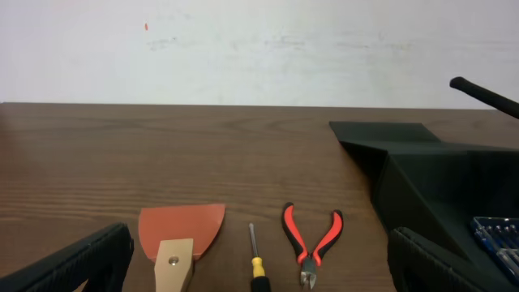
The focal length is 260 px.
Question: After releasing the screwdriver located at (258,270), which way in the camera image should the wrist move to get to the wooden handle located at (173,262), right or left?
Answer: left

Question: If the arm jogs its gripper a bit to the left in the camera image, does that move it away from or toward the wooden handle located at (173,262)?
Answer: toward

